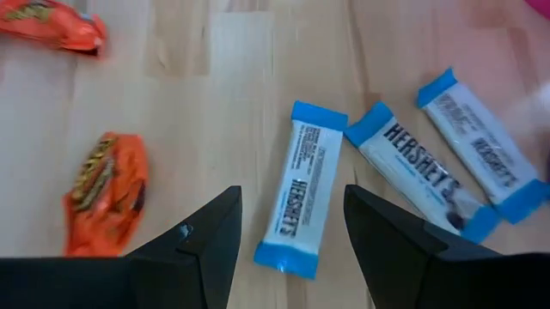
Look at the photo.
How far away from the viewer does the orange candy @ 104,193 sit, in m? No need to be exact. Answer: 0.14 metres
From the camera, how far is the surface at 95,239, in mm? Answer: 131 millimetres
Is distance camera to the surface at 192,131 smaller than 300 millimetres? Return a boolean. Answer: true
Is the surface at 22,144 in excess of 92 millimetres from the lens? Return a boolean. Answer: true
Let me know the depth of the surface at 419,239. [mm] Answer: 66 millimetres
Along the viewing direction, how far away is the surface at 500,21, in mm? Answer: 195 millimetres
